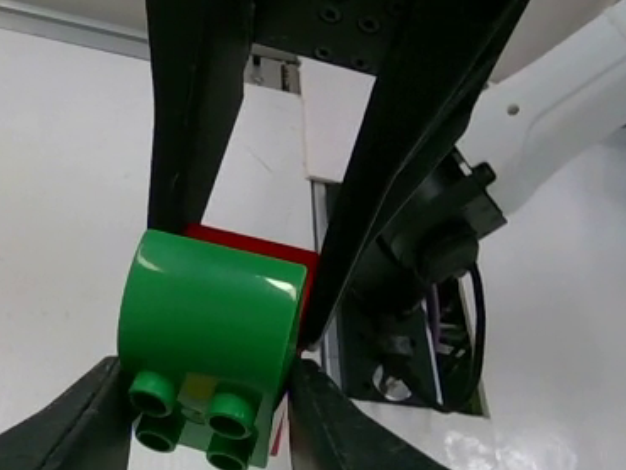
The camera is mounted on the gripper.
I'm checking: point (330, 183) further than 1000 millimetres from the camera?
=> no
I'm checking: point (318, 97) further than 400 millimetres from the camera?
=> yes
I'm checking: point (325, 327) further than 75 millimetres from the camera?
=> yes
